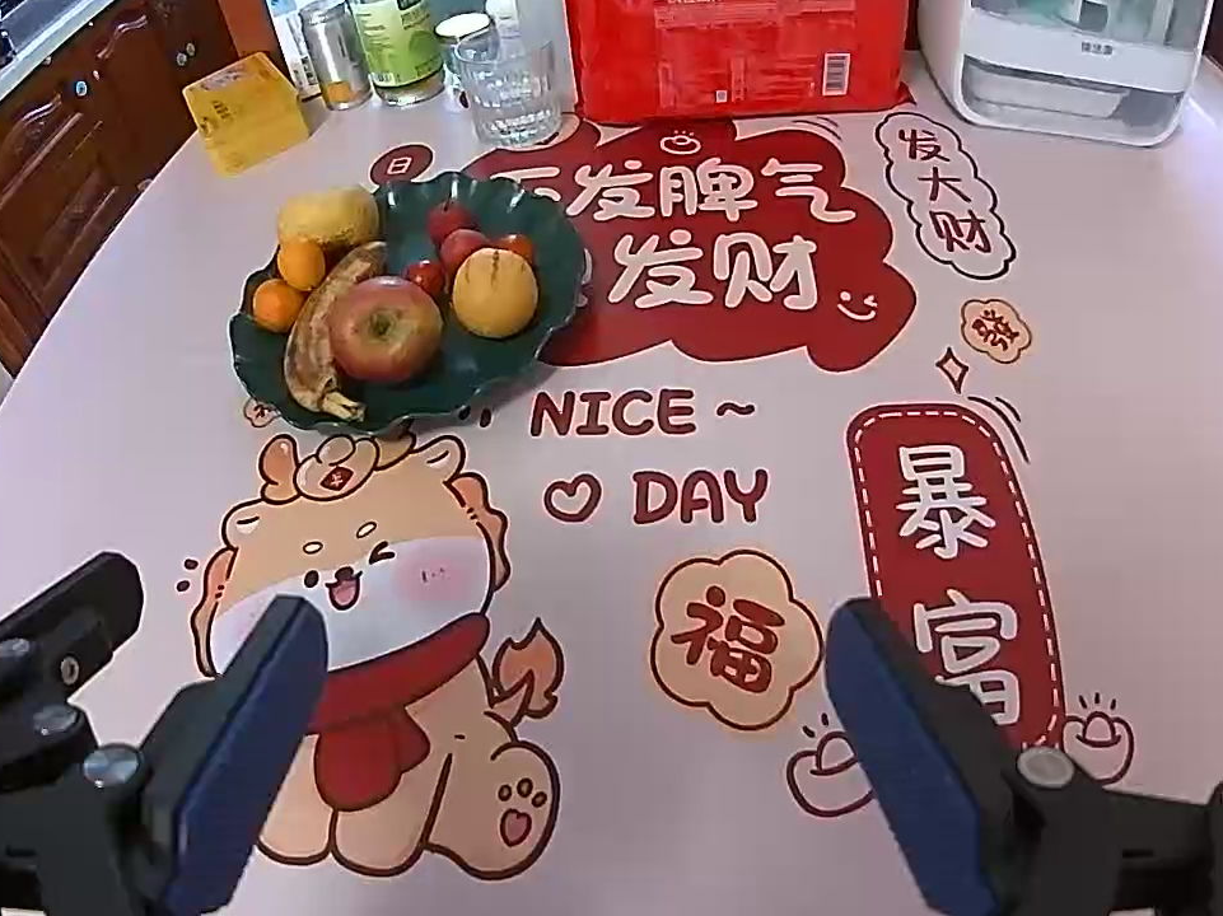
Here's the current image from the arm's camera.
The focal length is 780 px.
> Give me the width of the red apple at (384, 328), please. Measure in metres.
0.066m
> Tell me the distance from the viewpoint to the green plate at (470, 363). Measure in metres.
0.473m
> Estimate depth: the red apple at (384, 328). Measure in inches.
17.3in
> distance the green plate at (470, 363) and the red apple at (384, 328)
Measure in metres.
0.060m
